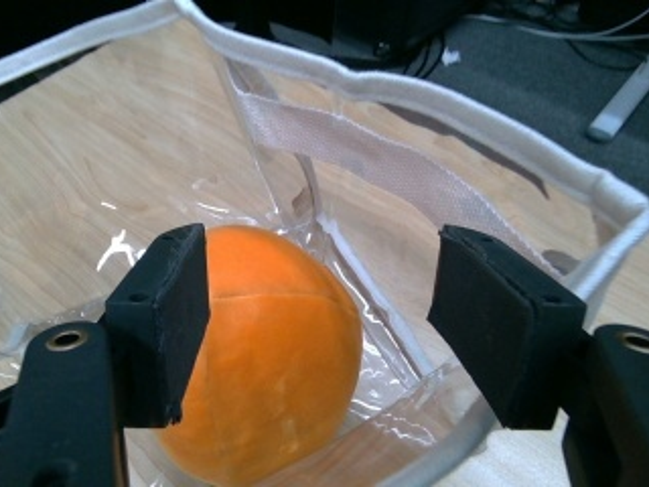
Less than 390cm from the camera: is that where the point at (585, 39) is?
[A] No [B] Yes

B

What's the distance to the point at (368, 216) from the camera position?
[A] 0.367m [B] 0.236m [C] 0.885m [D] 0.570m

A

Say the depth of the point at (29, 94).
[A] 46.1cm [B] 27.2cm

A

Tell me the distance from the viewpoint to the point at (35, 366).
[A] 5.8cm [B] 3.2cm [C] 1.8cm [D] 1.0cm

A

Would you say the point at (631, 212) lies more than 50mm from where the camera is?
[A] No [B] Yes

B

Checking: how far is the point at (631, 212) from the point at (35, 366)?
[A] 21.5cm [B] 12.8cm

B

